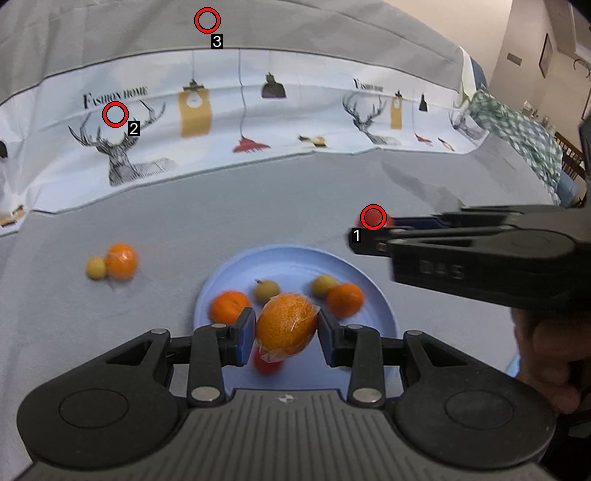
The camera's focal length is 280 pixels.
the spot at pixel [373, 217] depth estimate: 18.6 centimeters.
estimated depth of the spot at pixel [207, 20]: 37.5 centimeters.
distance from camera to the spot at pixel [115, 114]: 38.5 centimeters.
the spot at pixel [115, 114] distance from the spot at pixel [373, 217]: 48.2 centimeters.
